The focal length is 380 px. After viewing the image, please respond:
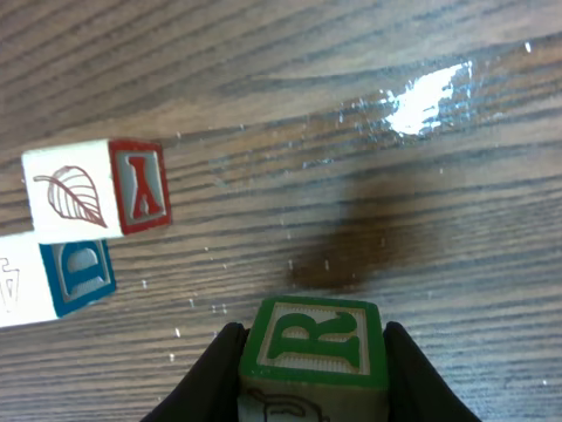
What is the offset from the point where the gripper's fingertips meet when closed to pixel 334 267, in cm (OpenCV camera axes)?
(1.4, -1.5, 3.5)

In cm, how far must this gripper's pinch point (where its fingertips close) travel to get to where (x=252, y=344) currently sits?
1.8

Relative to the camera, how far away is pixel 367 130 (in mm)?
123

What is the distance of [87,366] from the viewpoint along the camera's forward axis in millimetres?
161

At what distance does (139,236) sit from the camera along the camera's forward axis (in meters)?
0.15

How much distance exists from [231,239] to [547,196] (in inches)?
4.10

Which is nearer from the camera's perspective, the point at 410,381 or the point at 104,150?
the point at 410,381

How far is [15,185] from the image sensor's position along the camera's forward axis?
6.26 inches

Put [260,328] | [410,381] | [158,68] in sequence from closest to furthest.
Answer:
[410,381] < [260,328] < [158,68]

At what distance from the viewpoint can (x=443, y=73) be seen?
0.12 metres

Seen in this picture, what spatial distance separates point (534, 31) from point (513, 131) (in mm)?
30

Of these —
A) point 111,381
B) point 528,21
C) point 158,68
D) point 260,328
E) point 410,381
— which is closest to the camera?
point 410,381

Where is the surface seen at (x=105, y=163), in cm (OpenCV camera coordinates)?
(-5.1, -1.4, 11.3)

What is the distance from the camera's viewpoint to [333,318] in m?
0.09

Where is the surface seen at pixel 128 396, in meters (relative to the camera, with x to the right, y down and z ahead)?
(-0.062, 0.075, 0.157)

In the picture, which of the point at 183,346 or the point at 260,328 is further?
the point at 183,346

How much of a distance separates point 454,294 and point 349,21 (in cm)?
9.5

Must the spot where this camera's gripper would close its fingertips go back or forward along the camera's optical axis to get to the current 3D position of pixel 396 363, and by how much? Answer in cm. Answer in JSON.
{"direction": "back", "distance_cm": 2.3}

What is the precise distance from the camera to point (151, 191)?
132 millimetres

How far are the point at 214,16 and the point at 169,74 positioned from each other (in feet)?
0.08

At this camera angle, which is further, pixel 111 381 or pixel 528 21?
pixel 111 381

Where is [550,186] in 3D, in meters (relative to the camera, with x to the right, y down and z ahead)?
(0.083, -0.007, 0.111)

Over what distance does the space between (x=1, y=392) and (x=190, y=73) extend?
0.531 feet

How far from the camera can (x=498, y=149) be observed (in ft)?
0.37

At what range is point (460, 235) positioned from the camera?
0.12 meters

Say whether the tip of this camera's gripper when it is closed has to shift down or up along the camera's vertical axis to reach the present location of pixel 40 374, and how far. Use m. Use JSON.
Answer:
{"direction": "down", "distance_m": 0.036}

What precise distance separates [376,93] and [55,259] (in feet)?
0.38
